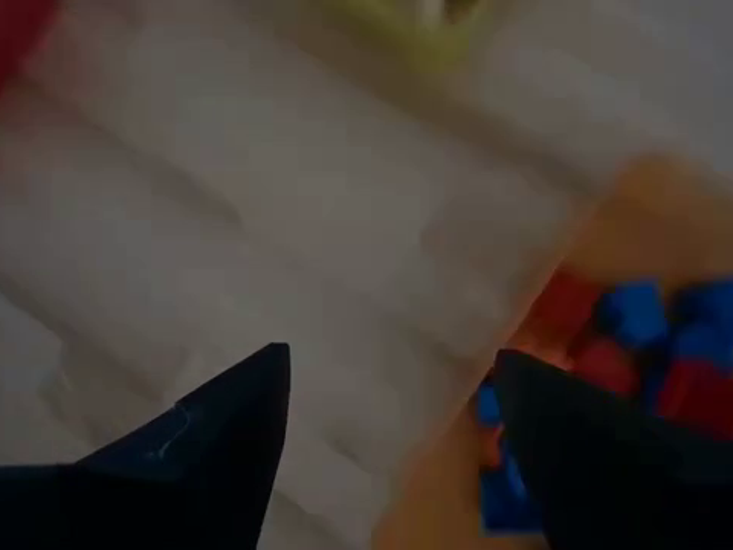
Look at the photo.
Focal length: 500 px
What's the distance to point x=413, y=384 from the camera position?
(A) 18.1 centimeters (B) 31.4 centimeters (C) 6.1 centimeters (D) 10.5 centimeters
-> B
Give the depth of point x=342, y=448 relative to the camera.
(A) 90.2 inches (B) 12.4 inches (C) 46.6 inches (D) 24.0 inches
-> B
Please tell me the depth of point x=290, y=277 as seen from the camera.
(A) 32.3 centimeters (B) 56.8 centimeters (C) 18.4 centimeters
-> A
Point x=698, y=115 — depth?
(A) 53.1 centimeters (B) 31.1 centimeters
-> B
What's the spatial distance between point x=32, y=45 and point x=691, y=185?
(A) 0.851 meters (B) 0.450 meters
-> B
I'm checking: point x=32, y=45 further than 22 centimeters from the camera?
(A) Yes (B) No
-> A
